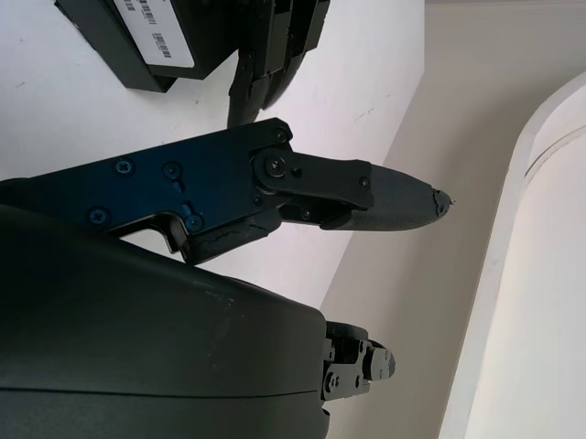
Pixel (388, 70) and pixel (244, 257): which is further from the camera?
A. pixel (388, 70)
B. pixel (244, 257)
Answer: A
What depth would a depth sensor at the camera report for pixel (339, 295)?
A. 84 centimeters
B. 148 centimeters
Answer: A
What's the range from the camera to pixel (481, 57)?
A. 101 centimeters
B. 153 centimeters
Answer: A
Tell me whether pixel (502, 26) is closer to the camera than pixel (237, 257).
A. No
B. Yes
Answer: A
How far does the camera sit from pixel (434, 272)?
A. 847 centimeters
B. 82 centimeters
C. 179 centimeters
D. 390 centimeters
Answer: B
